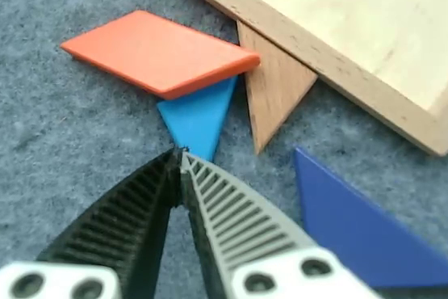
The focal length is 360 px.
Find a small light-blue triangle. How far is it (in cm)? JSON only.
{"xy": [199, 117], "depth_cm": 12.5}
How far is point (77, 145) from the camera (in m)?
0.14
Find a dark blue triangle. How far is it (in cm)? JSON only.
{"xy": [354, 221], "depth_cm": 11.4}
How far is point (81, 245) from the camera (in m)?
0.08
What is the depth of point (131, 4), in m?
0.14
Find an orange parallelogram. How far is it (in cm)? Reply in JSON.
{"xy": [157, 52], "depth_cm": 12.2}
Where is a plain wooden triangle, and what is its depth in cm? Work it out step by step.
Pixel: (274, 84)
Endpoints: (246, 87), (317, 77)
Size in pixels = sqrt((317 - 246)**2 + (87 - 77)**2) = 72 px
Real size ~ 2.3 cm
Distance from the camera = focal length * real size / size in pixels = 360 * 2.3 / 72 = 11.5 cm
